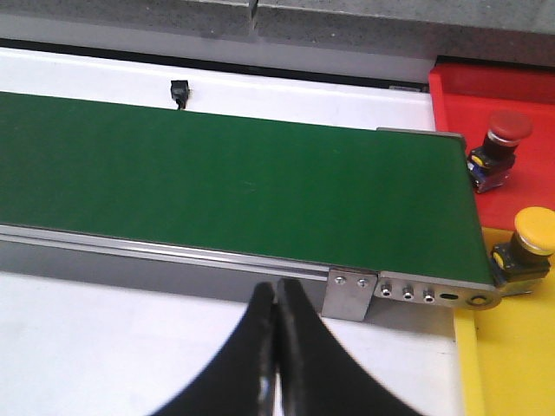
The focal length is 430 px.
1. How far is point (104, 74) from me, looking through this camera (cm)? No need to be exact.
55 cm.
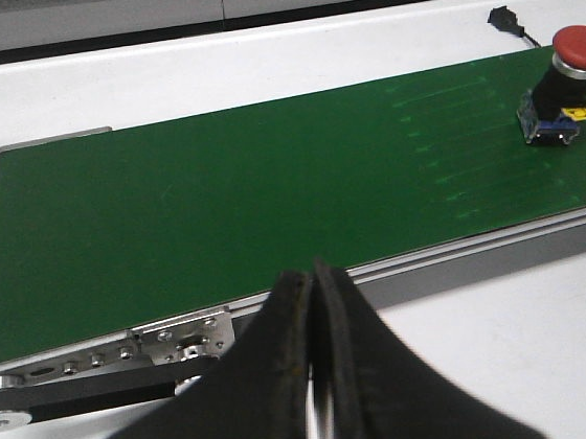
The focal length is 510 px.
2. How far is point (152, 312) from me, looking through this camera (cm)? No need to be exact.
29 cm.
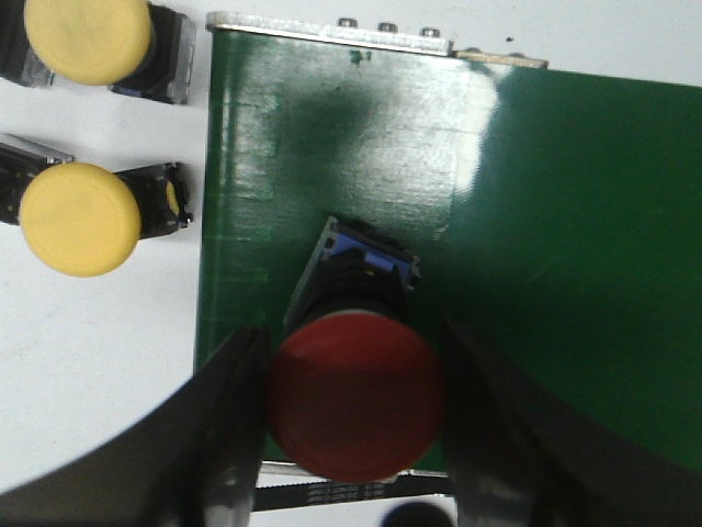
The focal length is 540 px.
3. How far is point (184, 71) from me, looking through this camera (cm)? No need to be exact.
23 cm.
